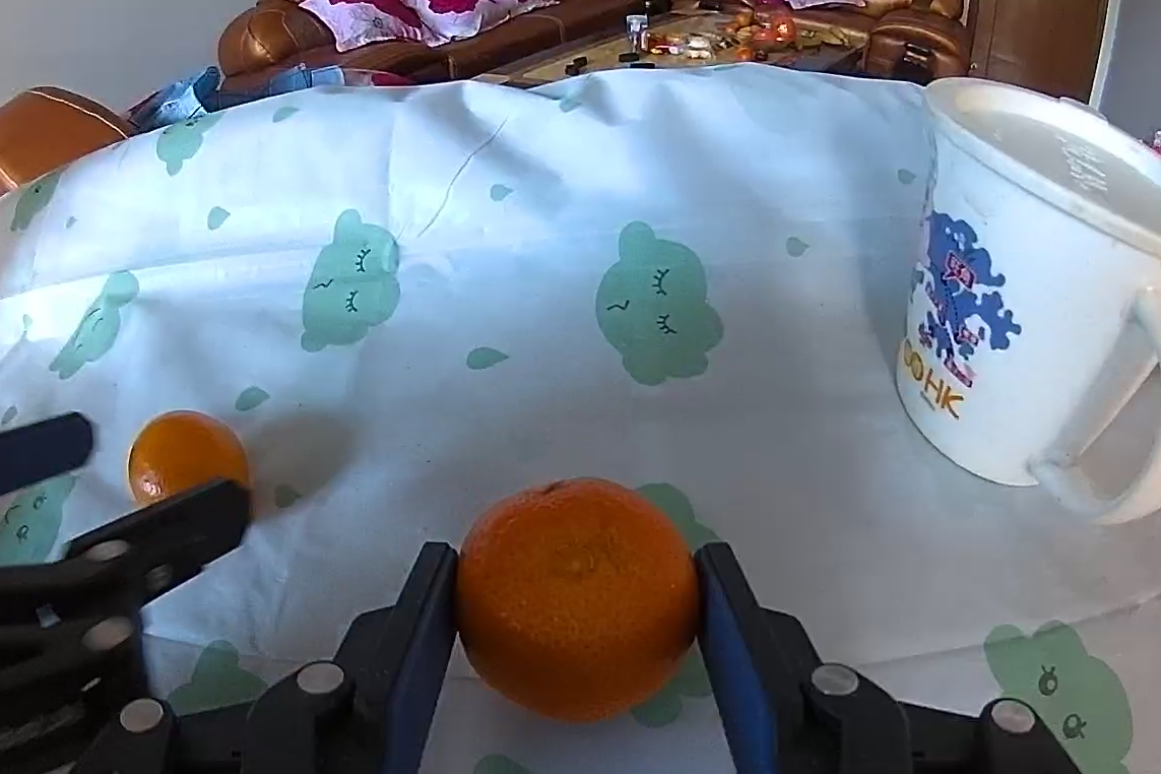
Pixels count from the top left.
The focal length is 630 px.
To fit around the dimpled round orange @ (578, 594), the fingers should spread 43 mm.
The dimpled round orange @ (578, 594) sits 98 mm from the camera.
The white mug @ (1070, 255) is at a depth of 101 mm.
